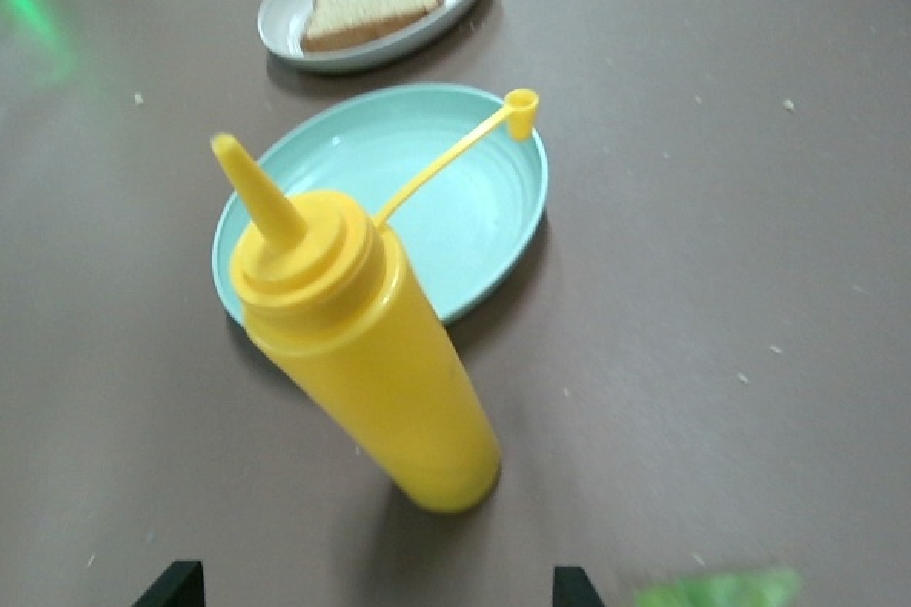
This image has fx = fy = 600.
To be aimed dead at the bottle at (338, 312), I should move in my camera view up.
From the end effector fingertips to the mint-green plate at (466, 228) it is 22 centimeters.
Seen from the wrist camera, the bottle at (338, 312) is offset from the fingertips by 1 centimeter to the left.
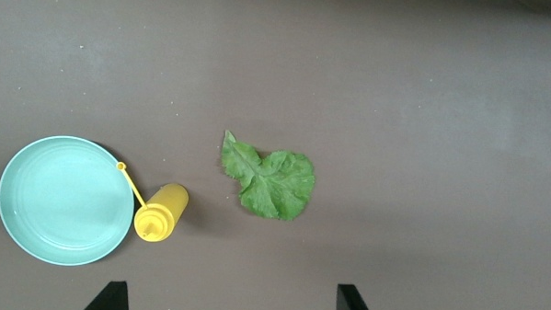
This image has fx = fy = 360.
From the end effector fingertips to the yellow squeeze bottle at (157, 216) it is 27 centimeters.
Seen from the wrist camera, the green lettuce leaf at (278, 181) is offset from the fingertips by 5 centimeters to the right.
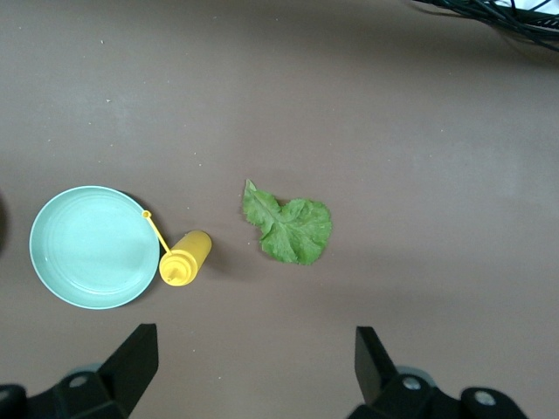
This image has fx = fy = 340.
From the end effector fingertips to the green lettuce leaf at (295, 227) it is 40 centimeters.
Seen from the wrist camera, the yellow squeeze bottle at (181, 262) is offset from the fingertips by 11 centimeters to the left.
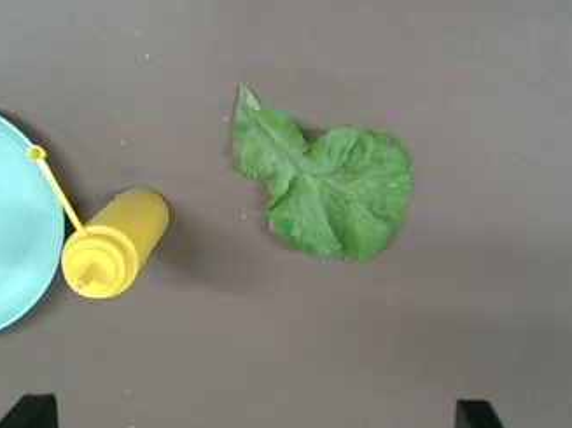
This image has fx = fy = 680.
From the end effector fingertips to the green lettuce leaf at (340, 187) it is 40 centimeters.
Seen from the wrist camera, the yellow squeeze bottle at (105, 252) is offset from the fingertips by 11 centimeters to the left.
